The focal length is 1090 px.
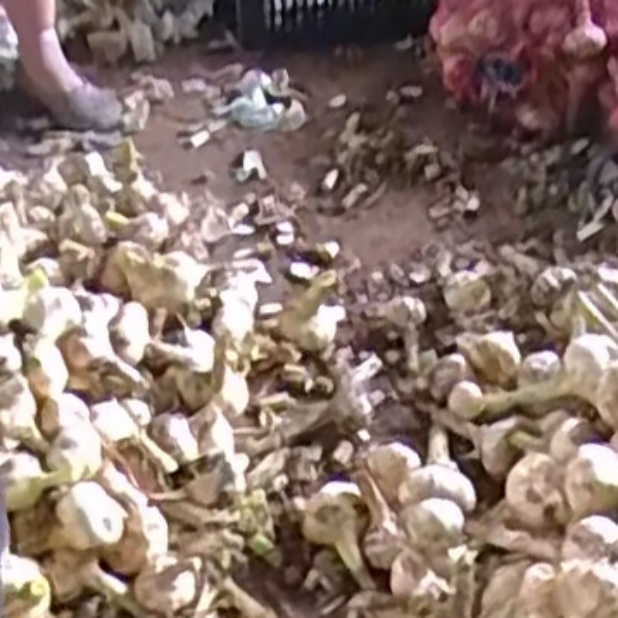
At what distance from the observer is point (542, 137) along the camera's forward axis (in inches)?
59.67

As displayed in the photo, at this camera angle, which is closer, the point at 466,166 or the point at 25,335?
the point at 25,335

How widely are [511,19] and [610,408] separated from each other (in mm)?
774

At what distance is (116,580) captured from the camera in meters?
0.904

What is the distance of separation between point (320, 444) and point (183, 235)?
0.346m

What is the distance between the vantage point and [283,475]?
102.3 cm

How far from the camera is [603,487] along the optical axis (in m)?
0.817

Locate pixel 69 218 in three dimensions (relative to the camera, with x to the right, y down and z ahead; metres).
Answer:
(-0.279, -0.106, 1.263)

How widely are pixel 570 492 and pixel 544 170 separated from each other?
719 mm

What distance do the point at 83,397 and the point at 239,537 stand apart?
19.0 cm

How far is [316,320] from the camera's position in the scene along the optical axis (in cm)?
115.7

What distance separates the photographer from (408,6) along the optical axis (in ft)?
5.847

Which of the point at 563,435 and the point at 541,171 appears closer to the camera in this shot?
the point at 563,435

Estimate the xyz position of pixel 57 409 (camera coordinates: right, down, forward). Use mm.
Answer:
(-218, 88, 949)

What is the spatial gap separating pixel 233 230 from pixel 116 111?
13.04 inches

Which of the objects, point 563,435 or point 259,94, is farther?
point 259,94

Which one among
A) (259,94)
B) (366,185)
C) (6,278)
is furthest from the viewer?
(259,94)

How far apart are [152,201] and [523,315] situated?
1.478 ft

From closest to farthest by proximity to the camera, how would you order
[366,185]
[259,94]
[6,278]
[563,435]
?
[563,435] < [6,278] < [366,185] < [259,94]

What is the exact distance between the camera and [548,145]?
1.512 meters

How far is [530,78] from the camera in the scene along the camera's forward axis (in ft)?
4.928

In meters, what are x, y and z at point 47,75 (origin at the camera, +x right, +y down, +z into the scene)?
(-0.379, -0.339, 1.554)

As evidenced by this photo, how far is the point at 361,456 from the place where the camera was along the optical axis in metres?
1.051
